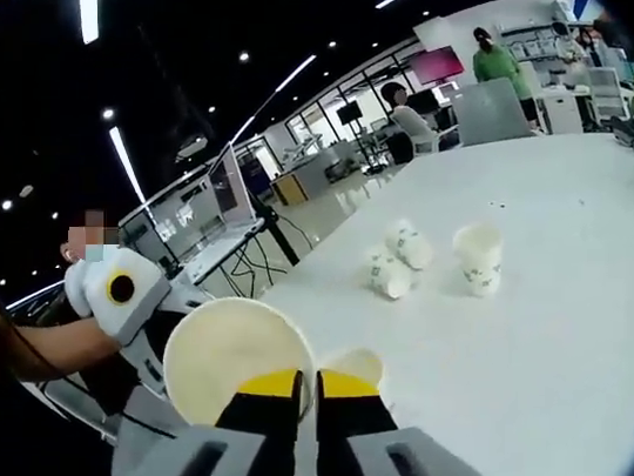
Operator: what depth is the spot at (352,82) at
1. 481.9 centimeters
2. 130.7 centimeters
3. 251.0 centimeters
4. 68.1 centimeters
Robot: 1
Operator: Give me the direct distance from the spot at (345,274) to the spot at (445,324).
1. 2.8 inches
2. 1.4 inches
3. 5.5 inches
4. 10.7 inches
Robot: 4
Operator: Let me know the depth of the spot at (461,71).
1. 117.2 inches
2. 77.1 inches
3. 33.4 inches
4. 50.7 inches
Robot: 2
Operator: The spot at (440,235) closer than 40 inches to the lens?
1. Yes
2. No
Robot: 1
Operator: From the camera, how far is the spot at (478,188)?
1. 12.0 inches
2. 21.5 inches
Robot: 2
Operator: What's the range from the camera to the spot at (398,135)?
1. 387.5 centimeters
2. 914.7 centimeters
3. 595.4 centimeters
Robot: 1
